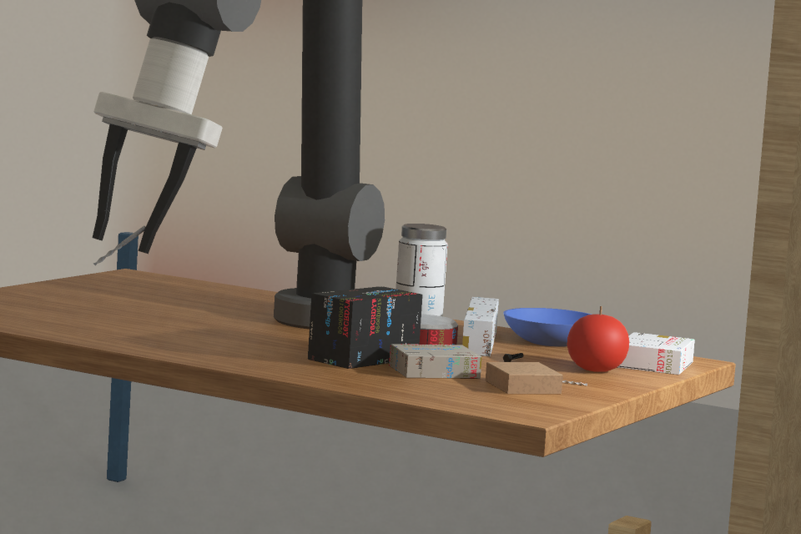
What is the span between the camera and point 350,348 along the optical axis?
2.513m

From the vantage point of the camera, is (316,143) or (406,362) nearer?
(406,362)

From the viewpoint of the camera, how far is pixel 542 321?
282.8 centimetres

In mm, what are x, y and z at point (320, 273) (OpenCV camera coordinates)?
(-99, 8, 2773)

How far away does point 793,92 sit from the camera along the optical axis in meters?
4.338

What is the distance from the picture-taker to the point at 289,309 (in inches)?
108.95

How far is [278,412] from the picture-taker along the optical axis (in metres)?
6.800

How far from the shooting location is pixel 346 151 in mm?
2750

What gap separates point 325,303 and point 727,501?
367.9cm

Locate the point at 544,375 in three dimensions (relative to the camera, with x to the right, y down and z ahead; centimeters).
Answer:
(15.8, 11.8, 244.0)

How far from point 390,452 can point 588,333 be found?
382.2 centimetres

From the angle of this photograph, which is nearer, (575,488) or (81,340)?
(81,340)

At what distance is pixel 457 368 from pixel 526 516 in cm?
328.5

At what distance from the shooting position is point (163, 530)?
5362 millimetres

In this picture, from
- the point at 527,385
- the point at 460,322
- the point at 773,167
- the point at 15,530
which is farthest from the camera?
the point at 15,530

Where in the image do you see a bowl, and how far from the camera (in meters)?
(542, 324), 2.718 meters

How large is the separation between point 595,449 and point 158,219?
4.326 metres

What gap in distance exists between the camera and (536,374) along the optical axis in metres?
2.439
